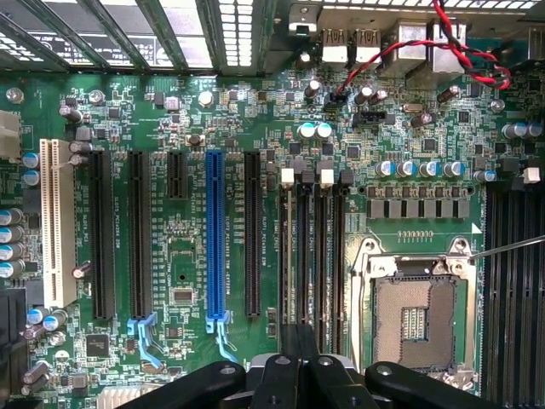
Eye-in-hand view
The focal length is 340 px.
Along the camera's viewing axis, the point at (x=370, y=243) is 197 mm out.
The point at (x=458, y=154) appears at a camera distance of 199 mm.
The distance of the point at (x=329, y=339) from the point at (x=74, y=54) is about 211 mm.
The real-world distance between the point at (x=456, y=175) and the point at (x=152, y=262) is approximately 180 mm.
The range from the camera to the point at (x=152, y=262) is 188 mm.
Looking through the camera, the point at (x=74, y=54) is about 175 mm away.
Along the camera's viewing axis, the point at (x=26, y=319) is 182 mm out.
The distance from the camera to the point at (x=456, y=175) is 192 mm.
